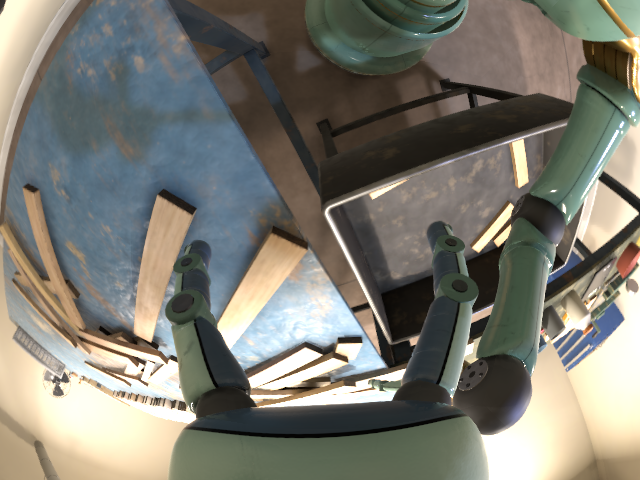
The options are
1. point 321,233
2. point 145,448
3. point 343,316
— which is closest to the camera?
point 343,316

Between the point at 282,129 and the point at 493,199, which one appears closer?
the point at 493,199

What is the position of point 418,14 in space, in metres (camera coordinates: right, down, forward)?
(0.193, -0.442, 0.295)

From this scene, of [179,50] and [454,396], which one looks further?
[179,50]

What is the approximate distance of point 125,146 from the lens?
0.208 meters

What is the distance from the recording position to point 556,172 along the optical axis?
0.590ft

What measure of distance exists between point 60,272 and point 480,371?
0.732 meters

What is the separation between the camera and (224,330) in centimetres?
40.6

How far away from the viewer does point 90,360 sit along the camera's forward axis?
0.741 m

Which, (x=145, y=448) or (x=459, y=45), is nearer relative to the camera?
(x=459, y=45)

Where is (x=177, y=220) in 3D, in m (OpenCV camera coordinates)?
(-0.174, -0.024, 0.258)

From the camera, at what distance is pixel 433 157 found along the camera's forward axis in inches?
12.72

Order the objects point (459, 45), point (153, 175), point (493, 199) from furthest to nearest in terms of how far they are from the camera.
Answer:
point (459, 45), point (493, 199), point (153, 175)

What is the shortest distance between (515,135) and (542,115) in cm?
14.0

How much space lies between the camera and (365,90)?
849 mm

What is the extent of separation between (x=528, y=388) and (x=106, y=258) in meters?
0.576

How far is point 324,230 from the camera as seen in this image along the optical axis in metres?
1.275

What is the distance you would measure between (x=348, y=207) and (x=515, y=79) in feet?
3.893

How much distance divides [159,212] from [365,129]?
3.024 feet

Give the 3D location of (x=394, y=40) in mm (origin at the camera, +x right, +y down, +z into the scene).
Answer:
(175, -469, 411)

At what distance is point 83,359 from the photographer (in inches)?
30.18

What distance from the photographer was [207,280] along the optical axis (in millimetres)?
76

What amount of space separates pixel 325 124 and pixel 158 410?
76.47 inches
